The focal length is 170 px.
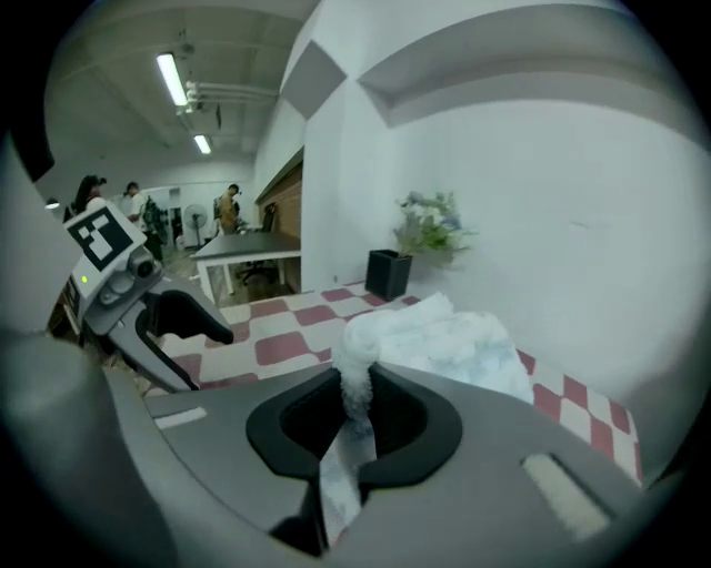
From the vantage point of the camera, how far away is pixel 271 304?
373mm

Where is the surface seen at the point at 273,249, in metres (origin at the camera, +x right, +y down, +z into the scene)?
(-0.594, -0.222, 1.128)

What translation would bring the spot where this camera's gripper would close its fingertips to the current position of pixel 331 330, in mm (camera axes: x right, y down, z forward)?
(-40, 43, 203)

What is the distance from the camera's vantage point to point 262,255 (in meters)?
1.03

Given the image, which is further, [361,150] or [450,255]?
[361,150]

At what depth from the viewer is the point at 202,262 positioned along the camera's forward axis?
0.81m

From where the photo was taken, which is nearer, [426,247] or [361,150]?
[426,247]

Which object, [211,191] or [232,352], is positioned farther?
[211,191]

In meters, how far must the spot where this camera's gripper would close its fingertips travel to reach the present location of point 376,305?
0.31

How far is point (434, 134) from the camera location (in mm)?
381

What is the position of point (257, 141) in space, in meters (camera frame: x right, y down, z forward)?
(-2.820, -3.957, 3.541)

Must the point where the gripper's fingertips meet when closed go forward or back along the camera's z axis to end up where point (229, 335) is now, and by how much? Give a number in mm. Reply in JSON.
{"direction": "forward", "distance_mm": 53}

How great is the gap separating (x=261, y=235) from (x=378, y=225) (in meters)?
1.58

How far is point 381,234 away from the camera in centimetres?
64.0

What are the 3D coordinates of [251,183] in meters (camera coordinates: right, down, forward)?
(-3.411, -3.150, 4.507)

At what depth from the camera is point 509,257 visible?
305 mm

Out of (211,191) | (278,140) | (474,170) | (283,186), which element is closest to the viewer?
(474,170)

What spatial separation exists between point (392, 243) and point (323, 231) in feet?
0.87

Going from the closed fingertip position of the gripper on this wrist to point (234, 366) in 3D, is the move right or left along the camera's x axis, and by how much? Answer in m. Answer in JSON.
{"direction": "left", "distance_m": 0.170}

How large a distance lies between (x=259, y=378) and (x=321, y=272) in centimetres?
52.8

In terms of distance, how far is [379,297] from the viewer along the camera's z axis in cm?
45.1

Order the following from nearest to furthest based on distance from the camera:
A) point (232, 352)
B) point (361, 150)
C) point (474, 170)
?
point (232, 352) < point (474, 170) < point (361, 150)

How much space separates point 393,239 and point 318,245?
1.016 ft

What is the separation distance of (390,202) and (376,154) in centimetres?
18.3

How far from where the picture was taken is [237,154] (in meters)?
3.89

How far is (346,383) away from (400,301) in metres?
0.38

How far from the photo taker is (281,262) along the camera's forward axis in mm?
2296
